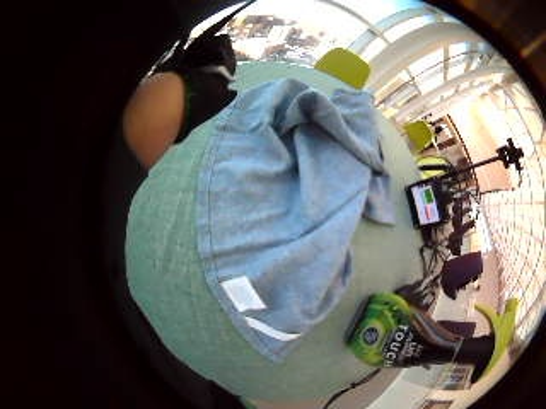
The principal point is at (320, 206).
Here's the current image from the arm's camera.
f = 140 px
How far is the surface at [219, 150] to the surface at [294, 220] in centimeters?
Approx. 13.4 centimeters
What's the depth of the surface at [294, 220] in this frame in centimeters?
Approx. 16.0 centimeters
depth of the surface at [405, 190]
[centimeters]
Approx. 35.3 centimeters
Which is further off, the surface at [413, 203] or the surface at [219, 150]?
The surface at [413, 203]
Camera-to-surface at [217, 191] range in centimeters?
Approx. 12.8 centimeters
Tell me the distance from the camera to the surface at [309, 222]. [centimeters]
Approx. 15.1 centimeters
